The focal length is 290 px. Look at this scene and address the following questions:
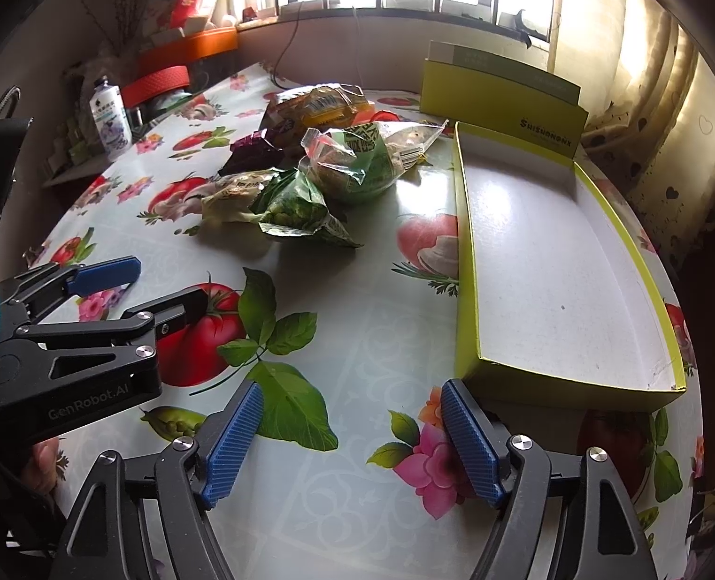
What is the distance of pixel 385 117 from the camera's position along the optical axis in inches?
9.76

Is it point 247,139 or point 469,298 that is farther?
point 247,139

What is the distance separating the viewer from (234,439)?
0.264 ft

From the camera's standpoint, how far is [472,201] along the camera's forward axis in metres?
0.213

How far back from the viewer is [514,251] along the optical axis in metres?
0.177

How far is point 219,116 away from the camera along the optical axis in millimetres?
418

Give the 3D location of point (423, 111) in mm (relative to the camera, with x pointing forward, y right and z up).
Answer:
(402, 109, 295)

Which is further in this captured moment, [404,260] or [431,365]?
[404,260]

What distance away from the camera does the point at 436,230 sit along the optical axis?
191 mm

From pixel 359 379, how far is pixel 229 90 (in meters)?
0.625

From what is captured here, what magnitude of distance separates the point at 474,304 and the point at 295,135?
9.20 inches

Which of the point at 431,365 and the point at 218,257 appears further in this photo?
the point at 218,257

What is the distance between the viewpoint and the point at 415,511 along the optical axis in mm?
86

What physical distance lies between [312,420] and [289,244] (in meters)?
0.112

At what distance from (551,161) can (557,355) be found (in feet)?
0.823

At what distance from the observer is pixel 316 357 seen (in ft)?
0.430

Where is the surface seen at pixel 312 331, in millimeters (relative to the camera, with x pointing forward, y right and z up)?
(140, -22, -20)

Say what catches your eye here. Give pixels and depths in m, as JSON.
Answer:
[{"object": "long open box", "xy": [563, 271], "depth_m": 0.167}]
